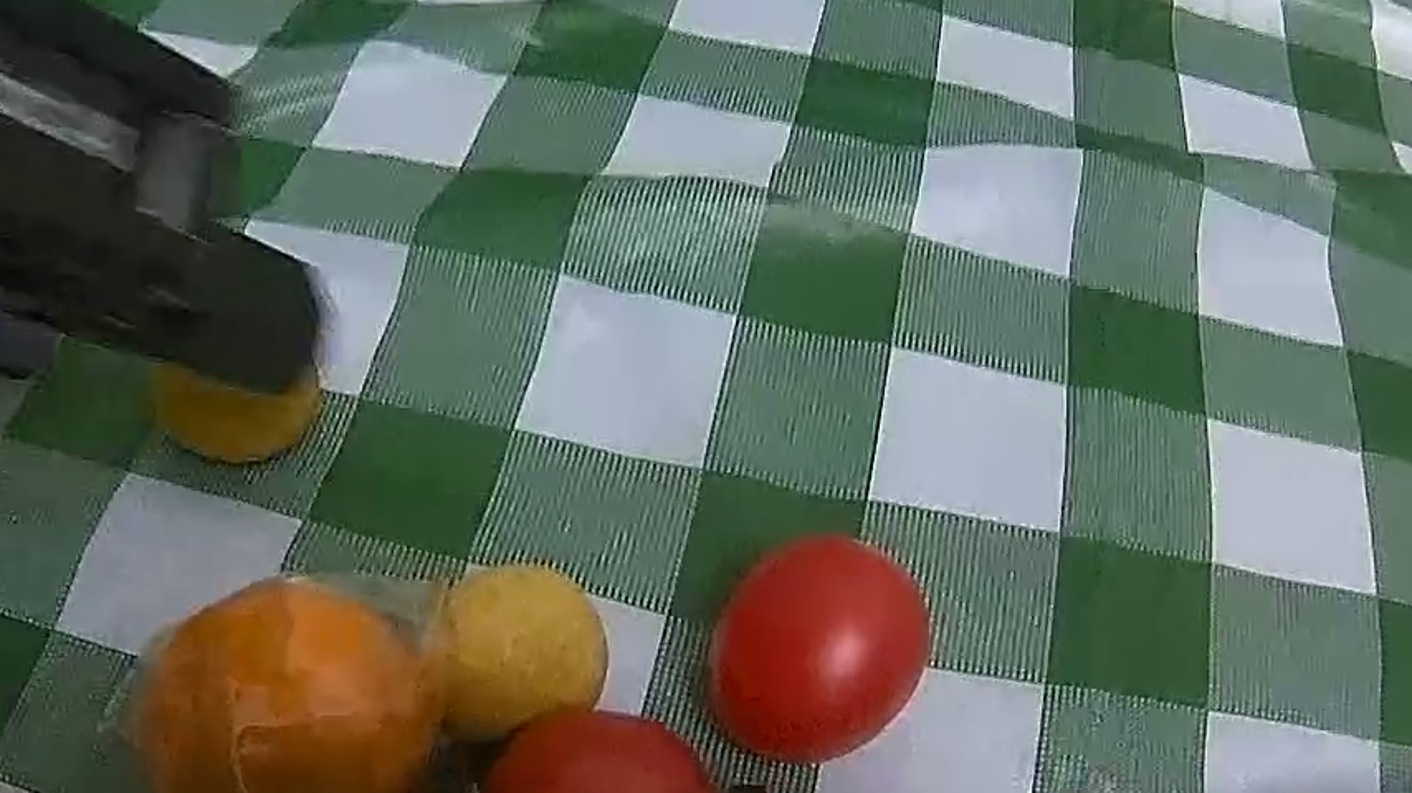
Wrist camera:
Would nudging the red tomato at (827, 640) rightward in the camera's view give it more room from the orange fruit at (285, 714)? Return JSON.
Answer:
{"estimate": "yes"}
In 'from the camera, the red tomato at (827, 640) is on the ___ of the orange fruit at (285, 714)', which option is incorrect, left or right? Return JSON.
Answer:
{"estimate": "left"}
